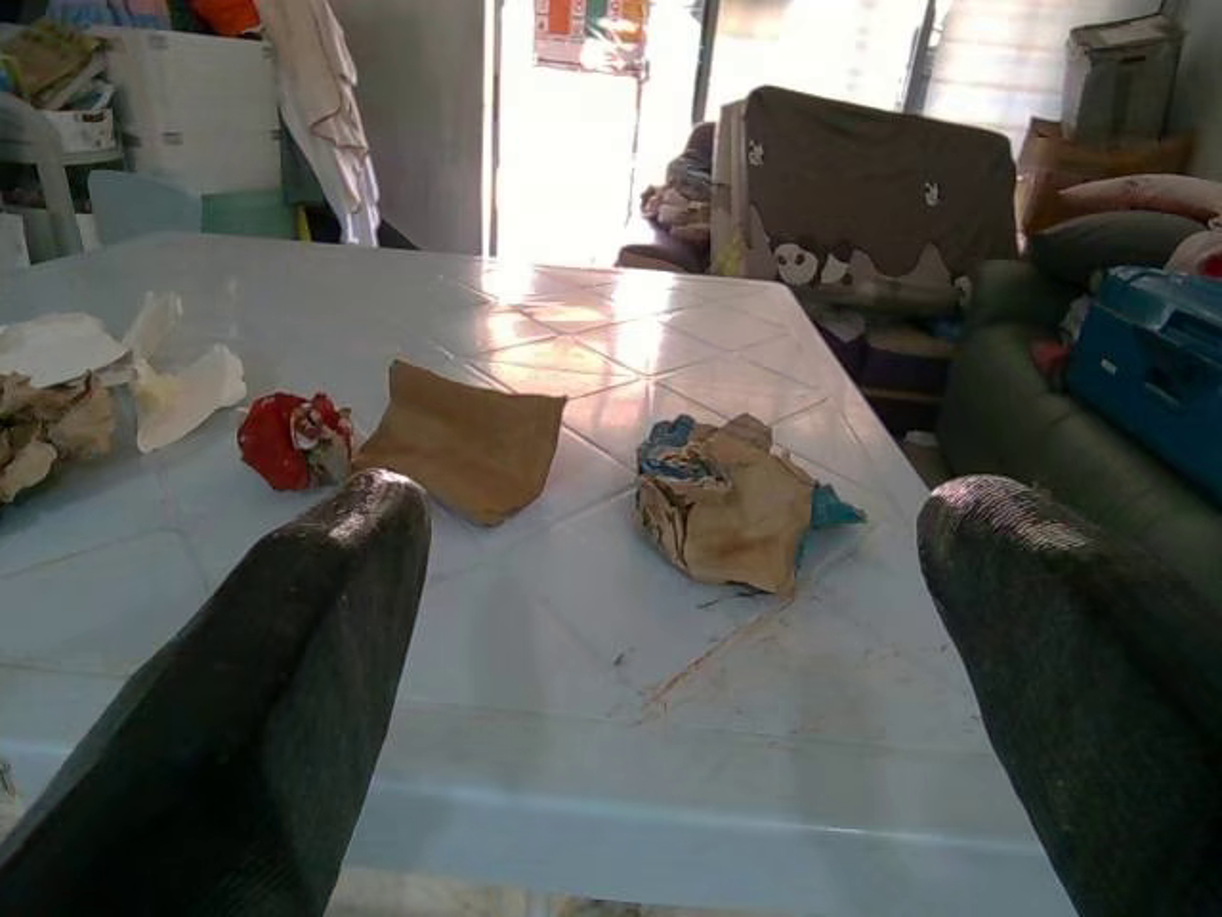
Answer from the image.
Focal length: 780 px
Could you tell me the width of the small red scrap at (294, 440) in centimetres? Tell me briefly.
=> Something like 5.0cm.
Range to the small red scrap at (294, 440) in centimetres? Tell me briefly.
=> Somewhere near 34.8cm.
